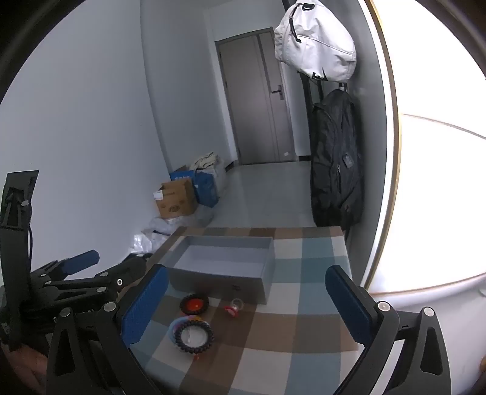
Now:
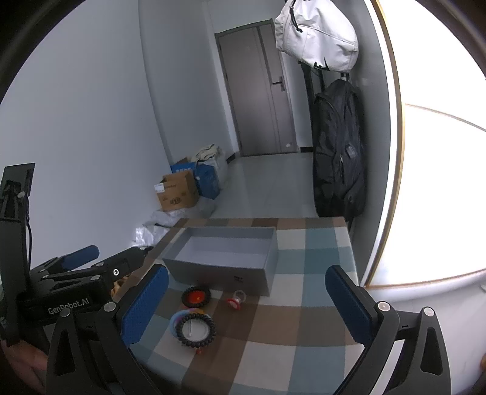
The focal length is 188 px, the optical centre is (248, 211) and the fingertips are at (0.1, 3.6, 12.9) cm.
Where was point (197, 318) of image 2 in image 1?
[196, 325]
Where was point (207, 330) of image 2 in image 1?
[205, 337]
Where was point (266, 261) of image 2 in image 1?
[263, 270]
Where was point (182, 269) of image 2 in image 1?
[181, 277]
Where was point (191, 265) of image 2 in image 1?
[190, 273]
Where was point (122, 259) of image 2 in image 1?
[125, 268]
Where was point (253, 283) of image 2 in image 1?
[251, 291]
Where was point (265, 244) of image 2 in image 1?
[262, 253]
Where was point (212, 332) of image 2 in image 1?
[210, 339]
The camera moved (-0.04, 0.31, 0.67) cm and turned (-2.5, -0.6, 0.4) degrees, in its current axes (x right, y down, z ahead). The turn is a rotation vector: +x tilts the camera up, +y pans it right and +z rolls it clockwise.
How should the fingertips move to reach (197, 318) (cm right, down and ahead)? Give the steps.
Match in image 1: (196, 325)
Lens distortion: too large to triangulate
Depth by eye ≈ 21.1 cm
Right of the camera ≈ -6.7 cm
Down from the camera ≈ 14.1 cm
From the fingertips = (right, down, depth) − fingertips = (-6.7, 14.1, 21.1) − (0.1, 3.6, 12.9) = (-6.8, 10.5, 8.2) cm
Between the fingers? no
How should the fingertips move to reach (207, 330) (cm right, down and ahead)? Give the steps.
Match in image 1: (205, 337)
Lens distortion: too large to triangulate
Depth by eye ≈ 20.1 cm
Right of the camera ≈ -5.3 cm
Down from the camera ≈ 15.3 cm
From the fingertips = (right, down, depth) − fingertips = (-5.3, 15.3, 20.1) − (0.1, 3.6, 12.9) = (-5.4, 11.7, 7.2) cm
Between the fingers? no
